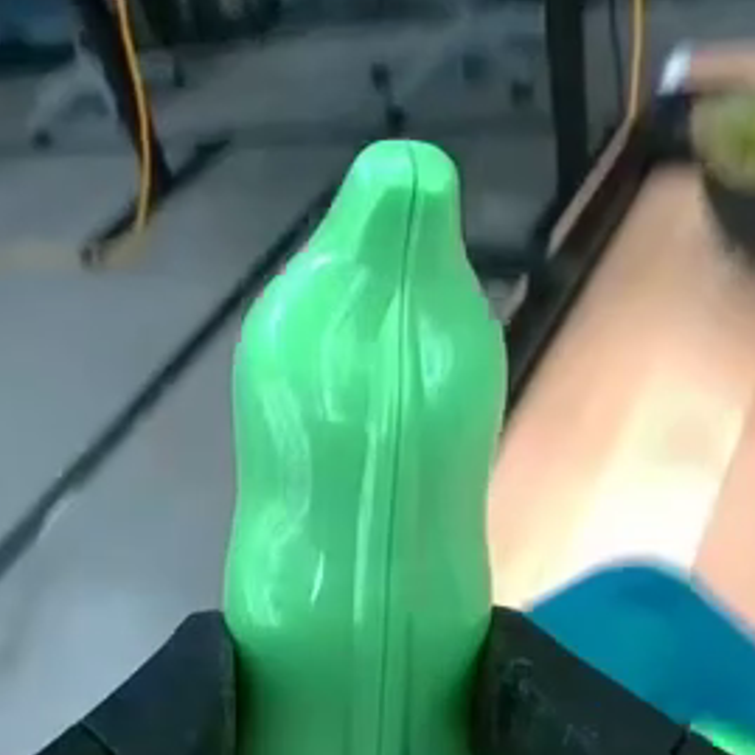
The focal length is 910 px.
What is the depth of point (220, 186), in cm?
280.7
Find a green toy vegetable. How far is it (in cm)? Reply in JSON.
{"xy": [366, 517], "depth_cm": 9.1}
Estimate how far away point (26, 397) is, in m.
2.230
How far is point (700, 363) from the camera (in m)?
0.423
